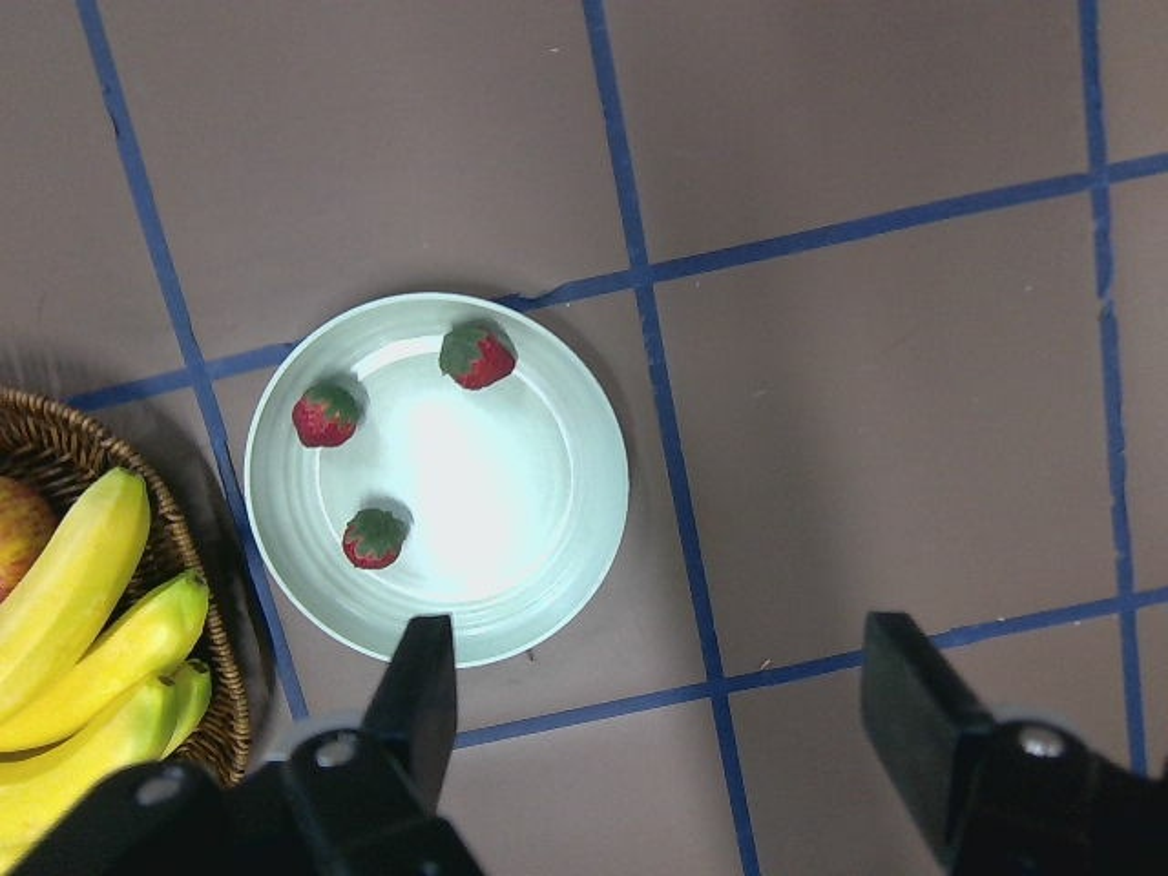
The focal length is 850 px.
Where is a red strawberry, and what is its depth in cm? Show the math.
Location: (477, 356)
Endpoints: (442, 371), (507, 338)
Size in the image = √((507 - 442)² + (371 - 338)²) = 73 px
Physical size ≈ 3.8 cm
Depth = focal length × physical size / size in the image = 850 × 3.8 / 73 = 44.2 cm
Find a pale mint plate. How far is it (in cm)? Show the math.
Location: (508, 473)
Endpoints: (245, 460), (627, 495)
Size in the image = √((627 - 245)² + (495 - 460)²) = 384 px
Physical size ≈ 19.6 cm
Depth = focal length × physical size / size in the image = 850 × 19.6 / 384 = 43.4 cm
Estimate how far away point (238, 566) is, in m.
0.472
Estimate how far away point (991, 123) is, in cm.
42.8
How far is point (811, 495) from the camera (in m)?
0.469
